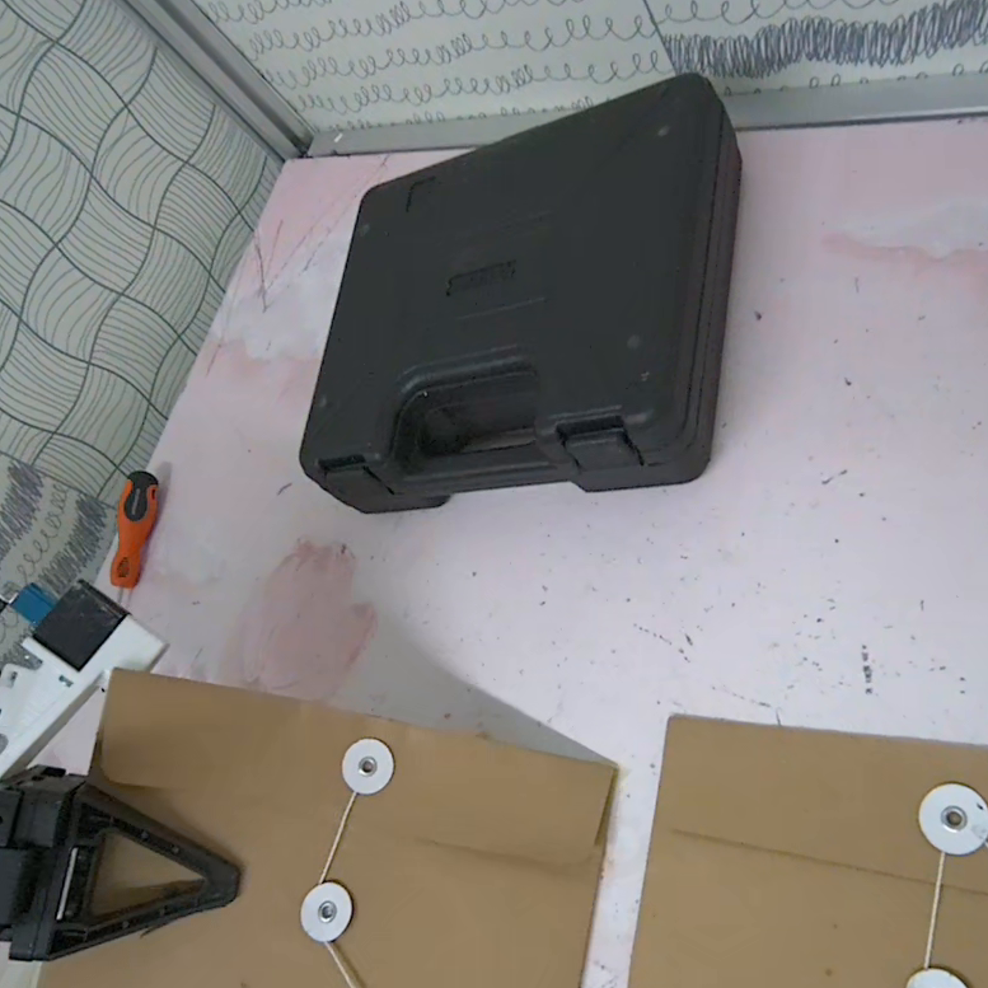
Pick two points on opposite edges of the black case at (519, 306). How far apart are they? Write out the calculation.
Real size ≈ 18.6 cm
Edge pixels: (504, 142), (537, 482)
Size in pixels = √((537 - 504)² + (482 - 142)²) = 342 px
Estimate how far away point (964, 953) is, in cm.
30.3
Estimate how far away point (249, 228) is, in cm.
75.7
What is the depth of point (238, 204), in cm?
74.5
